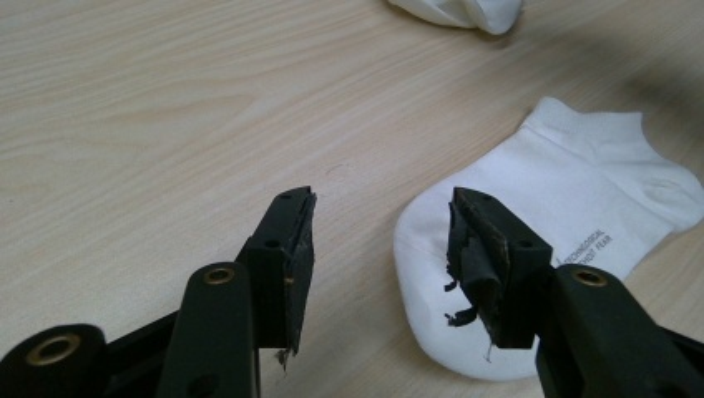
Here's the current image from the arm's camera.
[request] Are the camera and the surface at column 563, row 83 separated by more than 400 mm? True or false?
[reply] False
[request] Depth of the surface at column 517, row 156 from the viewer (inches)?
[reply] 7.0 in from the camera.
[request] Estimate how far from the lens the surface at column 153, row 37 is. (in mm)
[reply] Roughly 199 mm from the viewpoint.
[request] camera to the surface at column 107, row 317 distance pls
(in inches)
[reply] 4.8 in, roughly.
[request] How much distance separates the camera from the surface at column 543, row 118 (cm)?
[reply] 19.4 cm.
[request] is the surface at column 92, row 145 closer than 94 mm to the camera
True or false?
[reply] False
